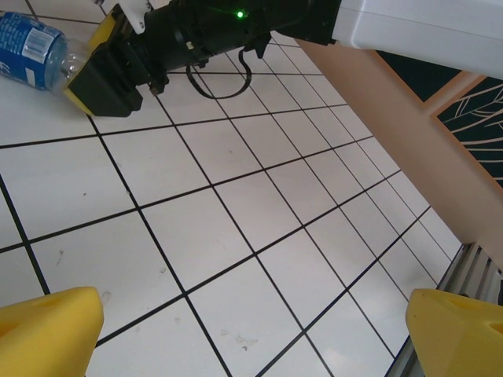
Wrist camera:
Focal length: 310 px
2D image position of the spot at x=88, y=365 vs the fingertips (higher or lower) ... lower
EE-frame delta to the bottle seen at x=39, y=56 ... left: 0.202 meters / up: 0.056 meters / forward: 0.248 meters
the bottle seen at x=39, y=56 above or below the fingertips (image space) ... above
